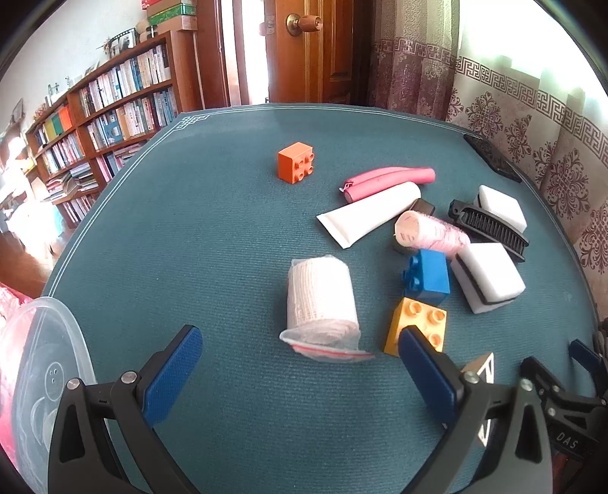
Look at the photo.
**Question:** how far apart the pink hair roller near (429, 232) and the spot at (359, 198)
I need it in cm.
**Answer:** 7.8

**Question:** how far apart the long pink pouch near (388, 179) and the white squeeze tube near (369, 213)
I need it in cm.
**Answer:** 5.1

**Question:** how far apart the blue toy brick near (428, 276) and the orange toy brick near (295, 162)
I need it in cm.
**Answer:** 15.4

